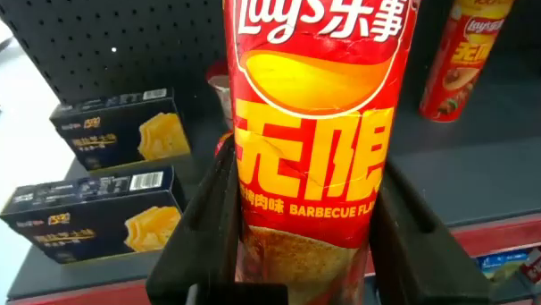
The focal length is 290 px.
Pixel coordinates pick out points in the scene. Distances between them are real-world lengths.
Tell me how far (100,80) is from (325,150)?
0.51 meters

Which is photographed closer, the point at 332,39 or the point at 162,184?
the point at 332,39

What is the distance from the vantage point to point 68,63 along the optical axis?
0.45 metres

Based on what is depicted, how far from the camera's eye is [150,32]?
1.424ft

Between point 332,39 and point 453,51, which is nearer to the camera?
point 332,39

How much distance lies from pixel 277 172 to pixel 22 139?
2464 millimetres

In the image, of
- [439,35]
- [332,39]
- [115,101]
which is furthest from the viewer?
[439,35]

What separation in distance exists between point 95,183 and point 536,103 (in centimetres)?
68.9

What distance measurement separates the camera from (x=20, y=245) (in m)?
1.40

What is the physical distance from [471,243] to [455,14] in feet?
0.98

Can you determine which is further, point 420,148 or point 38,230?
point 420,148

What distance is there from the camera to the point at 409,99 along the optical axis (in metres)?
0.53

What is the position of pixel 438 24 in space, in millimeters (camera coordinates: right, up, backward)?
(283, 213, -494)

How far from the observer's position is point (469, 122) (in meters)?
0.48

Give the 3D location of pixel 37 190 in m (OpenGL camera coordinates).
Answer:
(-0.223, -0.037, -0.289)

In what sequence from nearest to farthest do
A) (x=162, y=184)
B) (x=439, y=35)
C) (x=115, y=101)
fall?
1. (x=162, y=184)
2. (x=115, y=101)
3. (x=439, y=35)

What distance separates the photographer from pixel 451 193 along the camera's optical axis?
0.38m

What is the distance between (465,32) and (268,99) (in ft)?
1.46

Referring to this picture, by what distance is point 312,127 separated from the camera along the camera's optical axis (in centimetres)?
6.3

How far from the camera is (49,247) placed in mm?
317

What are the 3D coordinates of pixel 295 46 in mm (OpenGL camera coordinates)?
(5, 21, -58)

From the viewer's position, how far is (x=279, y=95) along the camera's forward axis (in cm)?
6.2

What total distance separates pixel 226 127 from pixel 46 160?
1849 mm
